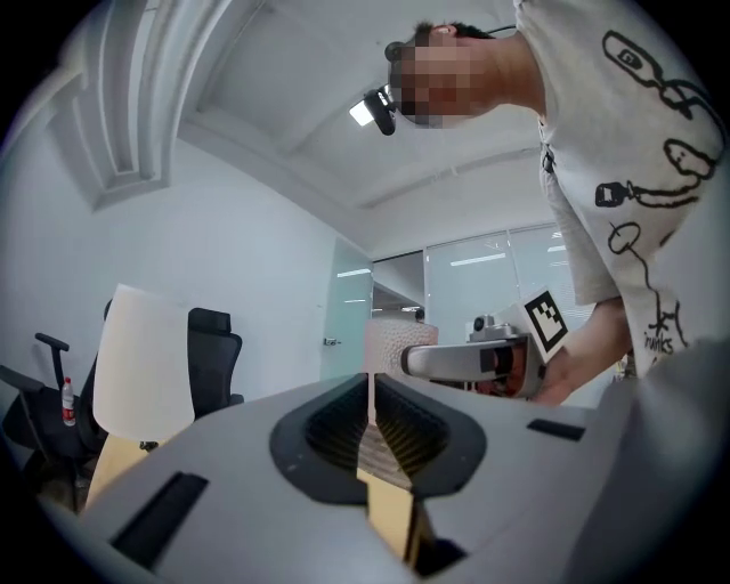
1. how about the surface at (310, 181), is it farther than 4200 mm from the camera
Nope
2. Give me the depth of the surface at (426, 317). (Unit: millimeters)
About 2068 mm
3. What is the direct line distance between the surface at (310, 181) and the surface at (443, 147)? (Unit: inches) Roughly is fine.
About 71 in
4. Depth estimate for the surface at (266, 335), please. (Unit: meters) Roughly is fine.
About 1.40 m
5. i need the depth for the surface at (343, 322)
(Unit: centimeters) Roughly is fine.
About 215 cm
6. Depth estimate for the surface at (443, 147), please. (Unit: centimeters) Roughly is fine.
About 173 cm
